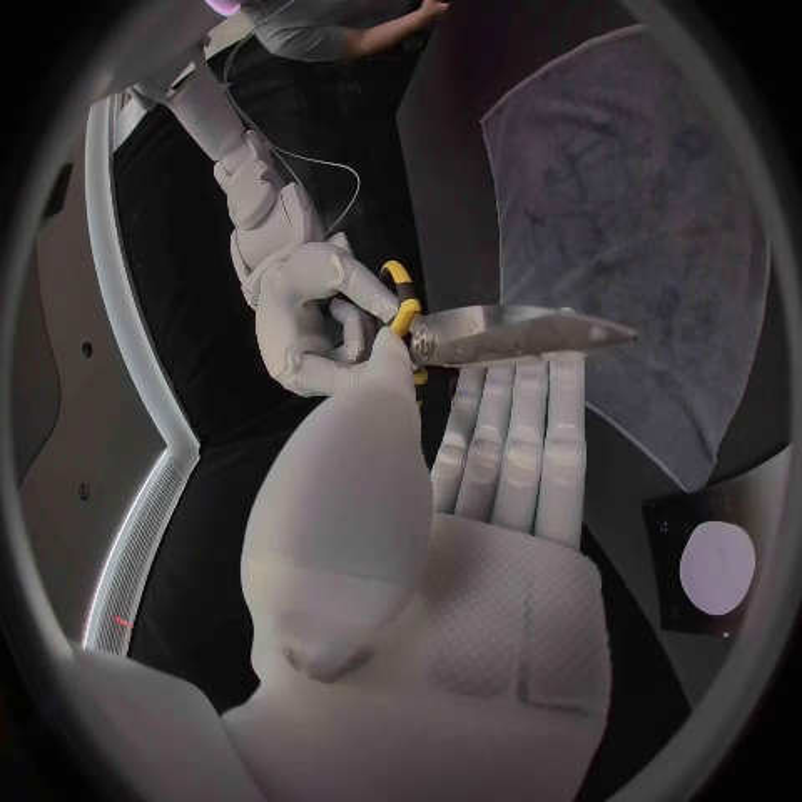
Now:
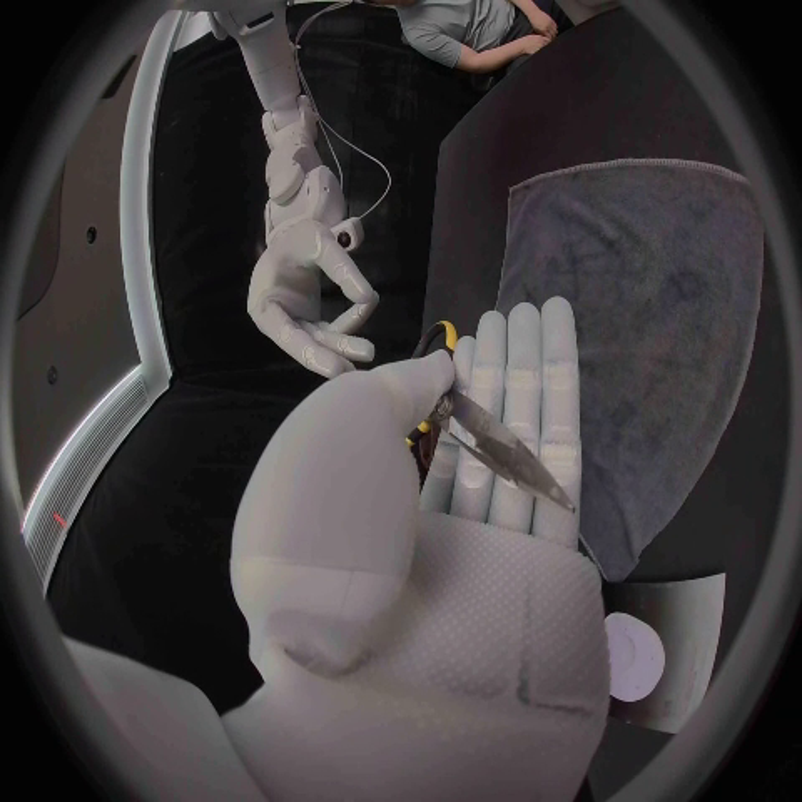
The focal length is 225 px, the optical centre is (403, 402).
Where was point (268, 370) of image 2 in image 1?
[289, 405]
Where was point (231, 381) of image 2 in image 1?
[257, 430]
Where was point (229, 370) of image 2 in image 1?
[253, 420]
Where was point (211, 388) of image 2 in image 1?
[240, 444]
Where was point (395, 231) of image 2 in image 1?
[376, 222]
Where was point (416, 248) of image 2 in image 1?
[401, 229]
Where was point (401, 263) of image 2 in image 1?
[391, 250]
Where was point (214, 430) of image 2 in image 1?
[252, 482]
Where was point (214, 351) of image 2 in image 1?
[234, 409]
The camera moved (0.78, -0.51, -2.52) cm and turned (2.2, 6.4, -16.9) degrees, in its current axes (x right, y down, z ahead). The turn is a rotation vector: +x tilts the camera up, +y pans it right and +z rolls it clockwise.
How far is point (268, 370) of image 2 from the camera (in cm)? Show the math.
In image 1: (289, 405)
Lens distortion: too large to triangulate
Depth ≈ 132.3 cm
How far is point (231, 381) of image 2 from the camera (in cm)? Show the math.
In image 1: (257, 430)
Lens distortion: too large to triangulate
Depth ≈ 121.2 cm
